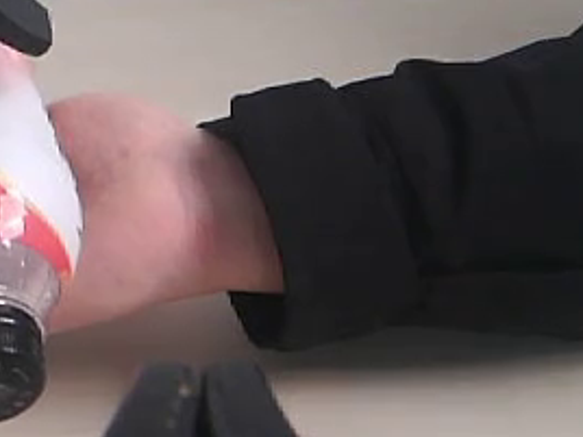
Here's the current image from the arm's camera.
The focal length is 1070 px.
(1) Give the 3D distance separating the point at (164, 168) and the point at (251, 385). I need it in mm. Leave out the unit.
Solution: 217
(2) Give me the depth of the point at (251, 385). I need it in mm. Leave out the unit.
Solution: 111
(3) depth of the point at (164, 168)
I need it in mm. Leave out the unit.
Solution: 324
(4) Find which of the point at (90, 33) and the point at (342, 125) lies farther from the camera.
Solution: point at (90, 33)
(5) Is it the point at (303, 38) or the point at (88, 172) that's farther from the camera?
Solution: point at (303, 38)
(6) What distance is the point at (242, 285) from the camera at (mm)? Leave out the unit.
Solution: 342
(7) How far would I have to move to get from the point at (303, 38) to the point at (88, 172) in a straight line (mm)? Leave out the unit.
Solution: 300
